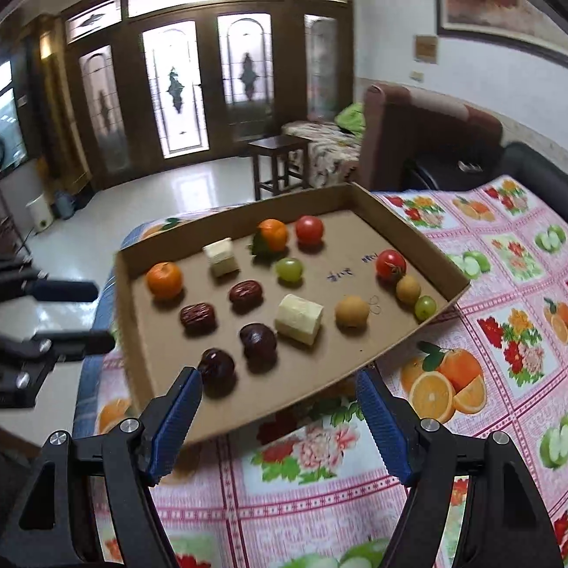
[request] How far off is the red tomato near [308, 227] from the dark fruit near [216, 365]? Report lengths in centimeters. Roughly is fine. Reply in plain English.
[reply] The dark fruit near [216, 365] and the red tomato near [308, 227] sit about 17 cm from each other.
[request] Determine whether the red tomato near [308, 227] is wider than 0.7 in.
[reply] yes
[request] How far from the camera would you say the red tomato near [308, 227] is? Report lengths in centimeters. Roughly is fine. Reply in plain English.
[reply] Along the camera's viewing axis, the red tomato near [308, 227] is 27 cm out.
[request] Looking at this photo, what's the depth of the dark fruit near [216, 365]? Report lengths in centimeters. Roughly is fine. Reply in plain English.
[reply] The distance between the lens and the dark fruit near [216, 365] is 18 cm.
